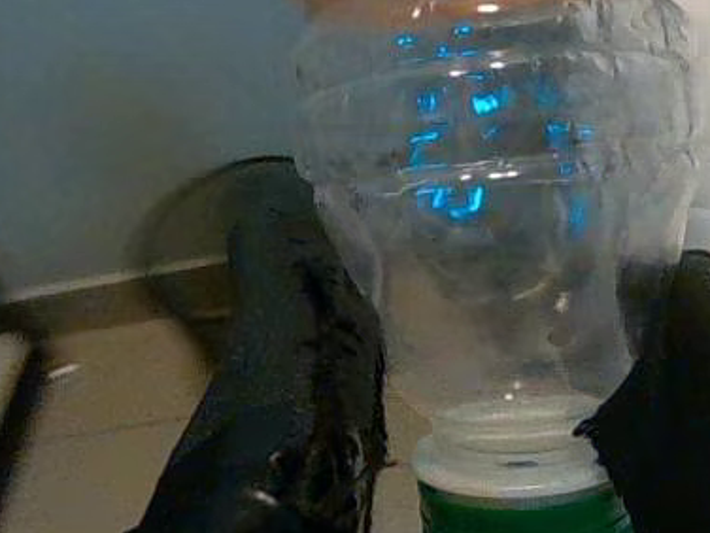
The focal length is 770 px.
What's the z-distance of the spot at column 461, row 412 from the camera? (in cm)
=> 8.3 cm.
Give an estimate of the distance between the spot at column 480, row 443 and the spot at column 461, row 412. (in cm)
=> 0.4 cm.
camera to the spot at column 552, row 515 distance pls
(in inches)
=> 3.2 in.
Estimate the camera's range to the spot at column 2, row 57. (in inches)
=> 34.2 in.
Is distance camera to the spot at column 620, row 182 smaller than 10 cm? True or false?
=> True.
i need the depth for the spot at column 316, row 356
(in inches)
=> 2.8 in.
